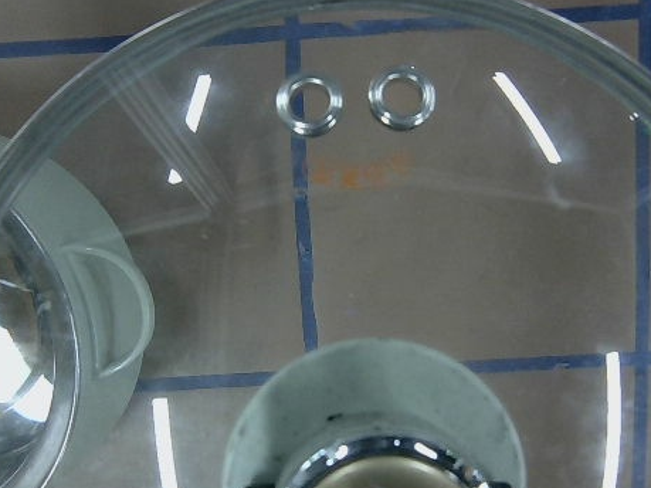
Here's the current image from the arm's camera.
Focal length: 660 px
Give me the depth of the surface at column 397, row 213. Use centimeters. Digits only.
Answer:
46
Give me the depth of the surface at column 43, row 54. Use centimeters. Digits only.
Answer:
45
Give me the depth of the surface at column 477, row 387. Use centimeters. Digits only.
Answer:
15
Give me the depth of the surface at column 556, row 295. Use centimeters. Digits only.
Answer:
46
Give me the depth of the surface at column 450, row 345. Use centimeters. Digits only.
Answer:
47
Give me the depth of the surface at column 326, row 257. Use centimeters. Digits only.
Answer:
46
